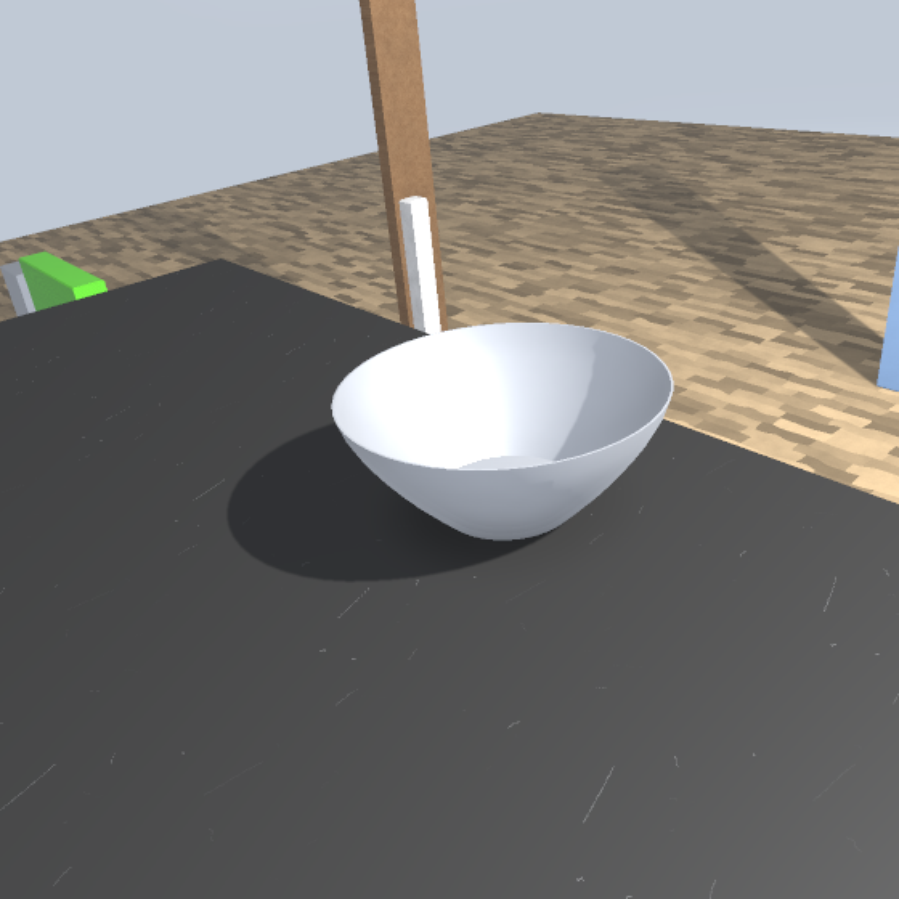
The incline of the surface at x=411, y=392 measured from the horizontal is 58 deg.
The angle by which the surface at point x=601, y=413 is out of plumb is 37 deg.
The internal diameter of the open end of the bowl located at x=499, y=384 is 24.3 cm.
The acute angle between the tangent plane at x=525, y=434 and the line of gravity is 42 deg.
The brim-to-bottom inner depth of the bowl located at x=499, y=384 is 9.4 cm.
